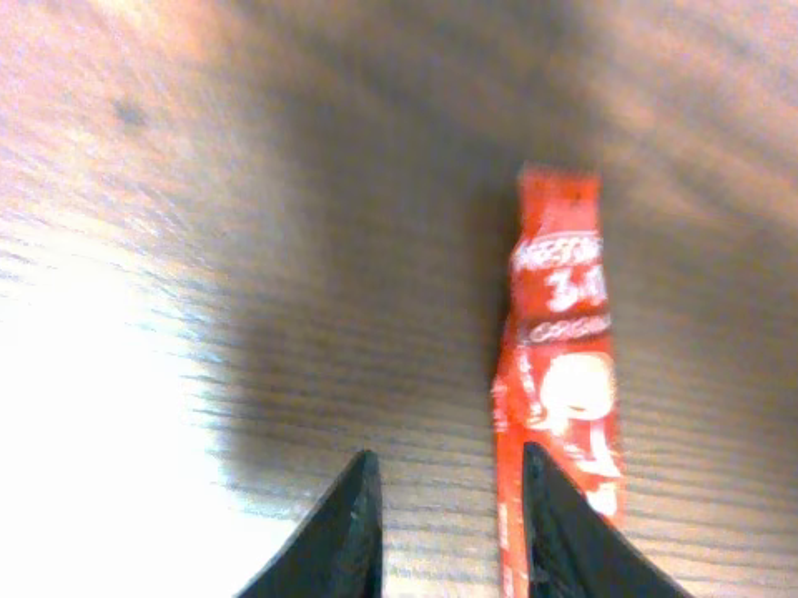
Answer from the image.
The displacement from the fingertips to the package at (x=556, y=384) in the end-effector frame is 27 mm to the right, 1 mm up and 33 mm forward.
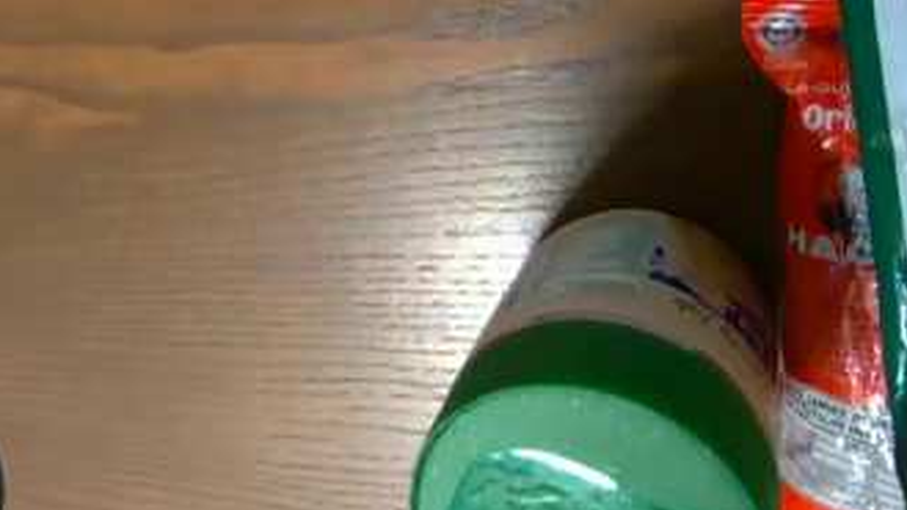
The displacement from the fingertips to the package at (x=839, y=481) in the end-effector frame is 92 mm to the right, 82 mm down and 78 mm forward.
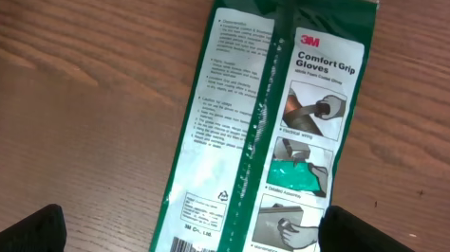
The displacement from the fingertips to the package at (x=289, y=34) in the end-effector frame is 83 mm to the right, 19 mm up and 189 mm forward.
